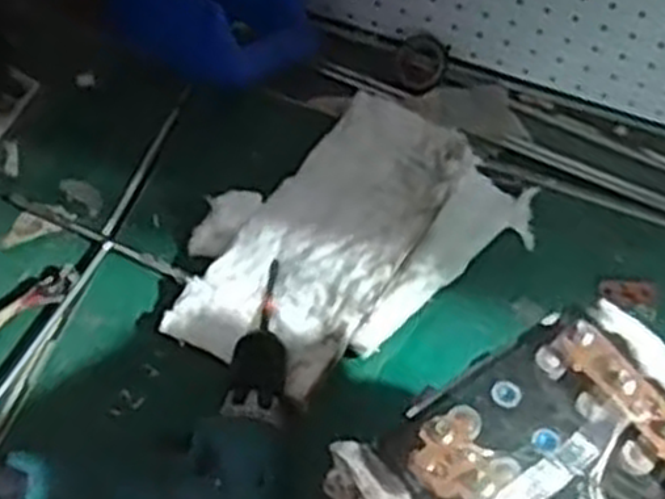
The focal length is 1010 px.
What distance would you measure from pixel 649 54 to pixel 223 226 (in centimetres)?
40.2

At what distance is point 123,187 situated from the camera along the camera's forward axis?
824mm

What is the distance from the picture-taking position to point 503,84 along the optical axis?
0.952m

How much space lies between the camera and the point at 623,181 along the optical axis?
3.013ft

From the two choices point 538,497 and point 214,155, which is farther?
point 214,155

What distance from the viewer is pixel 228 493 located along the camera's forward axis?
658mm

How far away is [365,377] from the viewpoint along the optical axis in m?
0.760

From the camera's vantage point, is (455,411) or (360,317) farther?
(360,317)

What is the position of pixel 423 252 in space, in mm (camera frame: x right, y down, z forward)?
(69, 3, 777)

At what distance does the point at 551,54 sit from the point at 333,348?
0.371 meters

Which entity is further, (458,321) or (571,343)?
(458,321)

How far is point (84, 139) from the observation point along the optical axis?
2.773 feet

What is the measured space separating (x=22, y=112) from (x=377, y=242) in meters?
0.331

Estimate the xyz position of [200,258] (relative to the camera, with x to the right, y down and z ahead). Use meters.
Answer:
(-0.104, 0.007, 0.788)

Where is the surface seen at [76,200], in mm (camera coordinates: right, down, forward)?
(-208, -40, 814)

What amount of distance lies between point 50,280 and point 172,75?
8.71 inches

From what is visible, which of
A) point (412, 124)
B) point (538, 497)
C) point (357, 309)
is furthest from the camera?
point (412, 124)

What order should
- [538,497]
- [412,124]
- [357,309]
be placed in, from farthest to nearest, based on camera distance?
[412,124] > [357,309] > [538,497]

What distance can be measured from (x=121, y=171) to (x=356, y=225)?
0.675 ft

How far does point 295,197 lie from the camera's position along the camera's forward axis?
2.575 feet

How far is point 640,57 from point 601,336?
1.464ft

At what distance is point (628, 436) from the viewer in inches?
19.62

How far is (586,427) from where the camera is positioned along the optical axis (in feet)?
1.654
